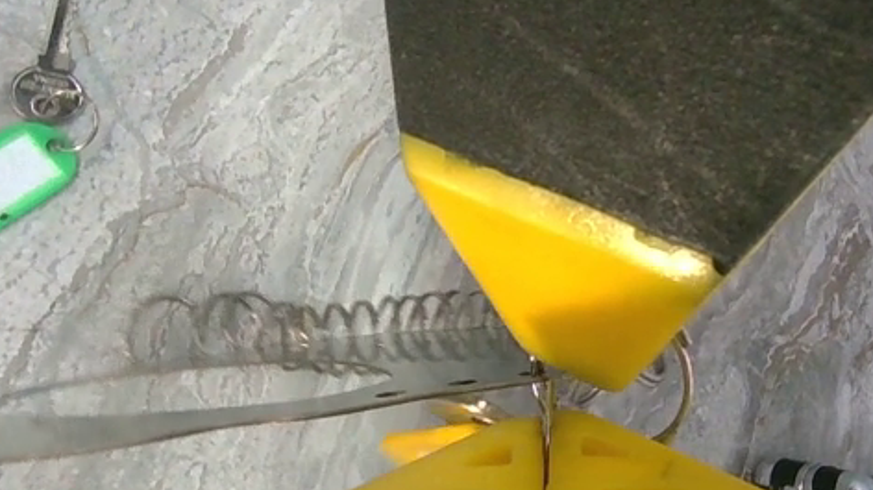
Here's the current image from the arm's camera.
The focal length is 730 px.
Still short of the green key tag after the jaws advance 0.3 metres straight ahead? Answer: no
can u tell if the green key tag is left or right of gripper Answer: left
